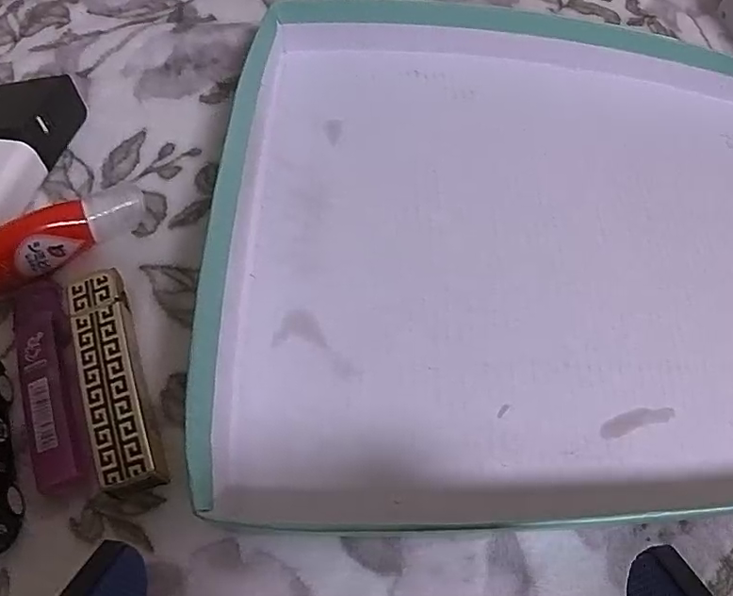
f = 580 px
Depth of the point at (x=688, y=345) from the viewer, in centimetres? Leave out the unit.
19.5
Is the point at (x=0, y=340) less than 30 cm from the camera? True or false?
true
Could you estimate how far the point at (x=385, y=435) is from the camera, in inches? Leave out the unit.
7.0
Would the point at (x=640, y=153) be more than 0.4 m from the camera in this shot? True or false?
false
